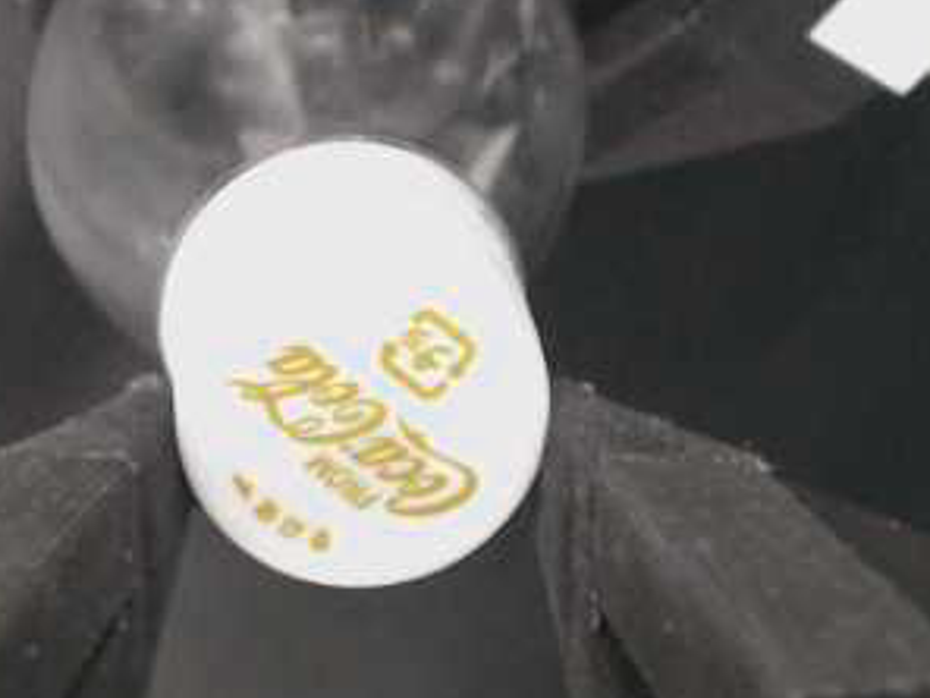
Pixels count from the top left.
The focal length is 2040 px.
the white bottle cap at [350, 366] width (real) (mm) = 28
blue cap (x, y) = no blue cap visible
